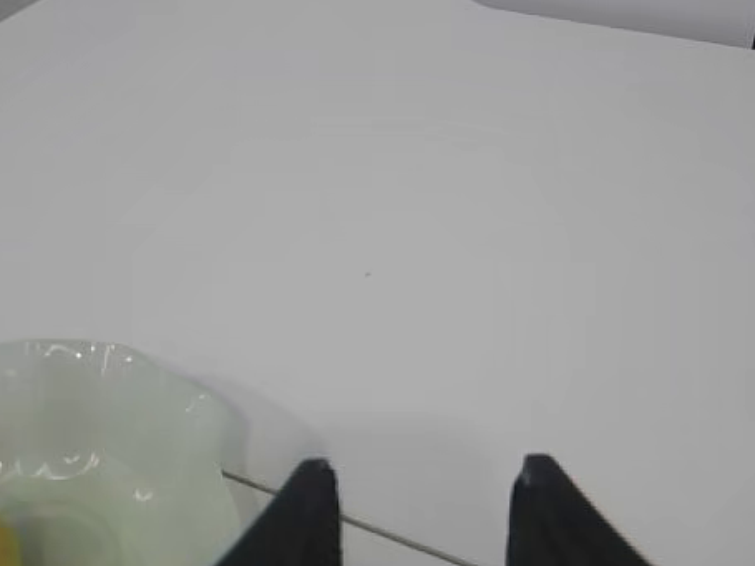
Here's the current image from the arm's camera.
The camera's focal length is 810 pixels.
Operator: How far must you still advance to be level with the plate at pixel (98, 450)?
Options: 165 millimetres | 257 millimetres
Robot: 257 millimetres
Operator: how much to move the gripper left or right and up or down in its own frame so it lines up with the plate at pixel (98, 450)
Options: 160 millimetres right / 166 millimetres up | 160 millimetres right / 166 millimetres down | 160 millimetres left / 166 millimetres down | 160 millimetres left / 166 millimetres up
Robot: 160 millimetres left / 166 millimetres down
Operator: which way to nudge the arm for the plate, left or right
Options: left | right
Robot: left
